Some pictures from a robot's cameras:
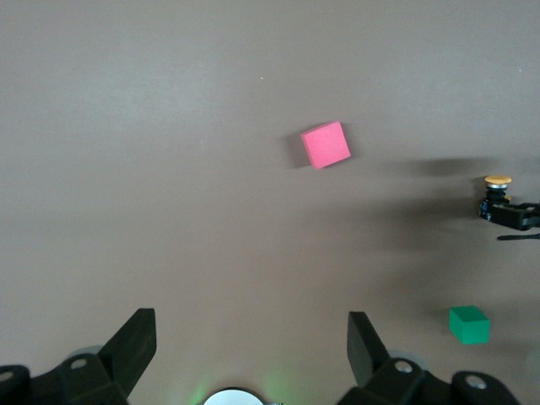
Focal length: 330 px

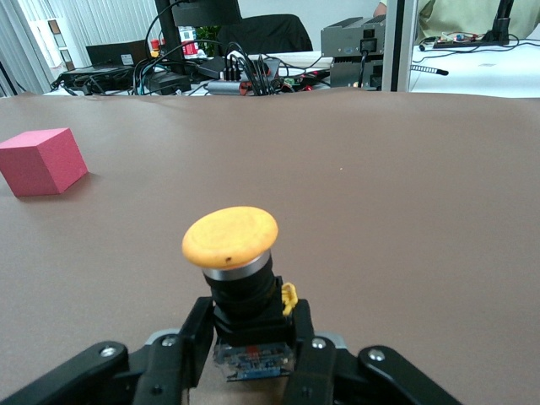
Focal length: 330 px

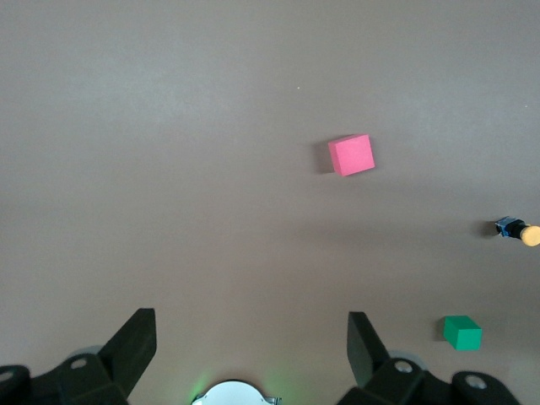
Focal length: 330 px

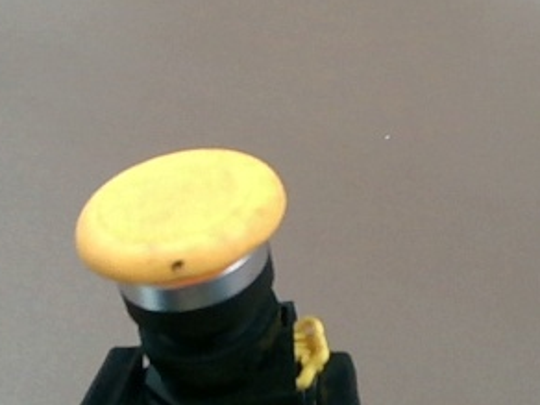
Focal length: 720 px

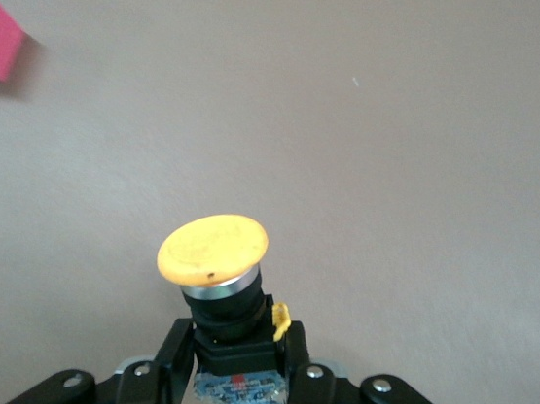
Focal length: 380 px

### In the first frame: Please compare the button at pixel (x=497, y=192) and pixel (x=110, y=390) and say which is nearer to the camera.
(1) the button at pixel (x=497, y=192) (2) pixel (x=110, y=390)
2

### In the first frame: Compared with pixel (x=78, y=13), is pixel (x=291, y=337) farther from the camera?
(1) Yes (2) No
1

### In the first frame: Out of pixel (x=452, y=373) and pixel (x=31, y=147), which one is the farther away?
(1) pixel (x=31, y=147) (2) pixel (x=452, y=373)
2

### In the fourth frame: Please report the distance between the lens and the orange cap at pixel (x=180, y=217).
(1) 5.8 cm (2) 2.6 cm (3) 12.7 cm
3

